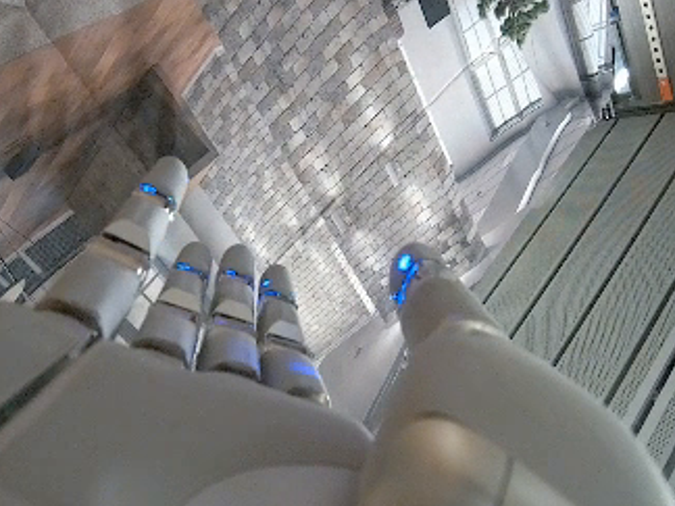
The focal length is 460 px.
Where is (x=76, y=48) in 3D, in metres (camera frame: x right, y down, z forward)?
(-0.288, -0.207, 0.501)

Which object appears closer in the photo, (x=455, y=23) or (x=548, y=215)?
(x=455, y=23)

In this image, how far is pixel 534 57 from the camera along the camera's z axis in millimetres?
973

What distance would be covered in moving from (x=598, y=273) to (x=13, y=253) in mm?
1804

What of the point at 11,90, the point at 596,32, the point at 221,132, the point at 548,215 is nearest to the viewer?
the point at 11,90

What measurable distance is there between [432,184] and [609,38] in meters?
0.618

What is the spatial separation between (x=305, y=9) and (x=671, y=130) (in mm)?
2004

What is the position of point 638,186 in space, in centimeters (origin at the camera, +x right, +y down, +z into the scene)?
(121.1, -24.6, 191.4)

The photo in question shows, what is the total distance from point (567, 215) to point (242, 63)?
1804 mm

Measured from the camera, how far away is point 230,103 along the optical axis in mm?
605

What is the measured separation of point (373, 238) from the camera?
0.774 metres

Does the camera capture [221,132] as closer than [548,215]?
Yes

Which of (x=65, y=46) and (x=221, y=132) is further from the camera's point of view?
(x=221, y=132)

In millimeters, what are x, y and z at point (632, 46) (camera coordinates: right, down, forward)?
(1285, -832, 2085)

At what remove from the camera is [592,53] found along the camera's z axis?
1067mm

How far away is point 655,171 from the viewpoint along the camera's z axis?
1915mm

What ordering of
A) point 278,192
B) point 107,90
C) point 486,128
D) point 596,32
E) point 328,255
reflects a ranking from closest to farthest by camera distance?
point 107,90
point 278,192
point 328,255
point 486,128
point 596,32

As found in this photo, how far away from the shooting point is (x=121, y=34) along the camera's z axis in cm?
52.4

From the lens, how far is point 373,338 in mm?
795

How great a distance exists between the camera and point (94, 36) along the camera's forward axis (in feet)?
1.673

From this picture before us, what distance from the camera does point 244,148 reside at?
624 mm

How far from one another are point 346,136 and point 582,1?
2.216 ft

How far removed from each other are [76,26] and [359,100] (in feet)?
1.292
